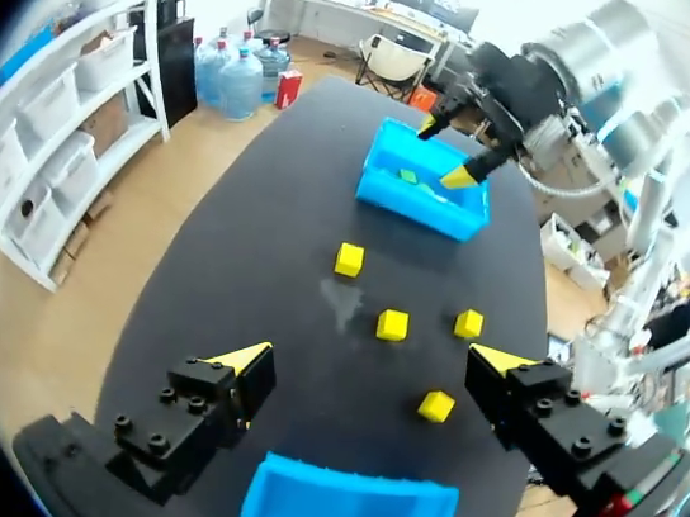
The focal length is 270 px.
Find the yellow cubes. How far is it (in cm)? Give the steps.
Position in the image: (392, 323)
Opposite edges: (392, 309), (392, 341)
Apparent span = 341 − 309 = 32 px
Actual span ≈ 4.2 cm
Distance = focal length × actual span ÷ apparent span = 270 × 4.2 ÷ 32 = 35.4 cm
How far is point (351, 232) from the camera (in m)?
0.411
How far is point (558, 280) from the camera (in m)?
1.794
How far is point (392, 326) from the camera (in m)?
0.328
